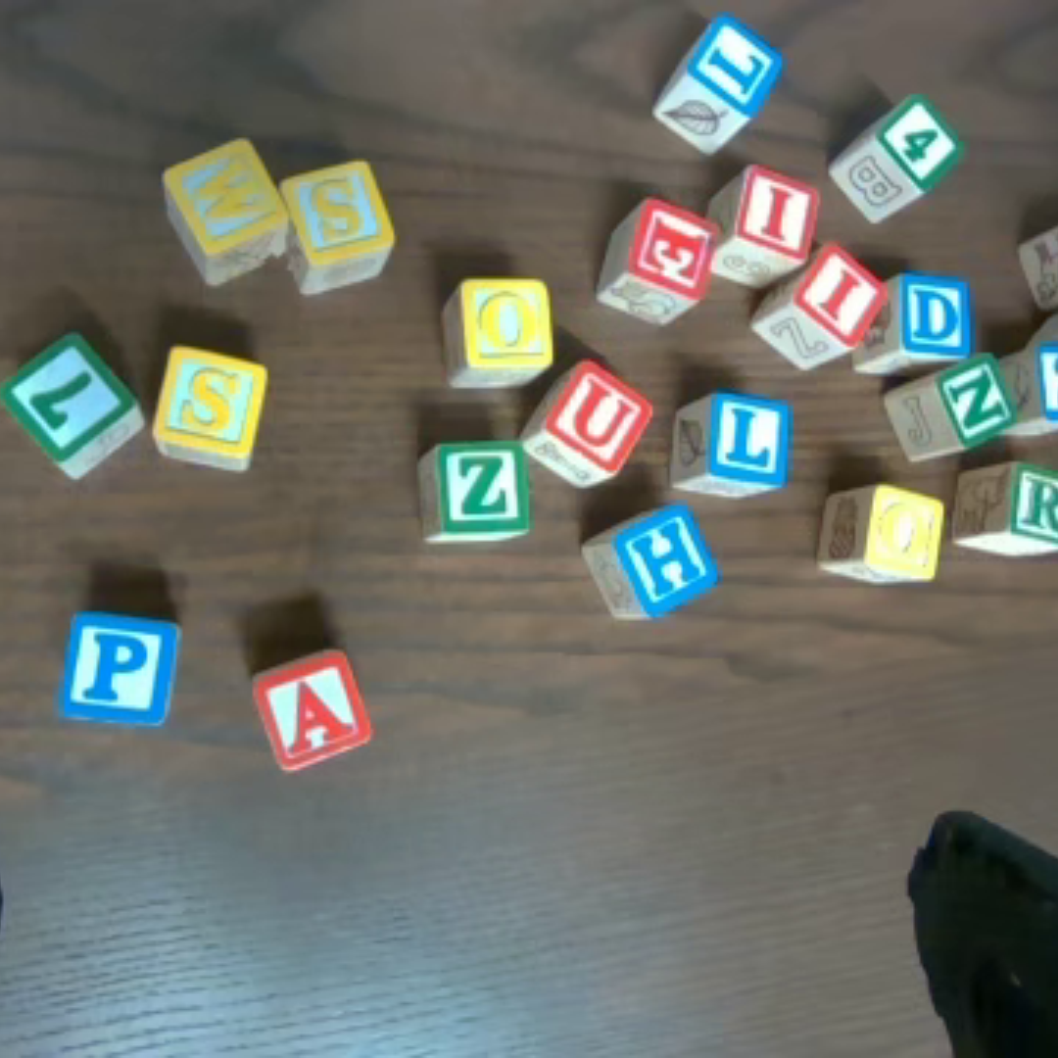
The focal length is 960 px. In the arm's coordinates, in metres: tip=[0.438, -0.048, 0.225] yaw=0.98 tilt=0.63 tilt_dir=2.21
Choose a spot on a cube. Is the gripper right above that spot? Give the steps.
Cube: pixel (653, 562)
Where the gripper would land: (287, 726)
Gap right in the image ~ 0.119 m
Gap up in the image ~ 0.054 m
Image right, in the arm's axes = (cos(yaw), sin(yaw)) = (cos(0.98), sin(0.98)) = (0.557, 0.830)
Image up, in the arm's axes = (-sin(yaw), cos(yaw)) = (-0.830, 0.557)
Move = gap right * image right + gap up * image up = 0.119 * (0.557, 0.830) + 0.054 * (-0.830, 0.557) = (0.021, 0.129) m
Target = tip + move = (0.438, -0.048) + (0.021, 0.129) = (0.459, 0.081) m
Distance to move = sqrt(0.021**2 + 0.129**2) = 0.131 m
Lined up (within 0.02 m)? 0.131 >= 0.02, so no
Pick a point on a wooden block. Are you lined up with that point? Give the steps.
Wooden block: pixel (227, 218)
Where the gripper would land: (287, 726)
Gap right in the image ~ -0.025 m
Gap up in the image ~ 0.157 m
Image right, in the arm's axes = (cos(yaw), sin(yaw)) = (cos(0.98), sin(0.98)) = (0.557, 0.830)
Image up, in the arm's axes = (-sin(yaw), cos(yaw)) = (-0.830, 0.557)
Move = gap right * image right + gap up * image up = -0.025 * (0.557, 0.830) + 0.157 * (-0.830, 0.557) = (-0.144, 0.067) m
Target = tip + move = (0.438, -0.048) + (-0.144, 0.067) = (0.294, 0.019) m
Distance to move = sqrt((-0.144)**2 + 0.067**2) = 0.159 m
Lined up (within 0.02 m)? 0.159 >= 0.02, so no
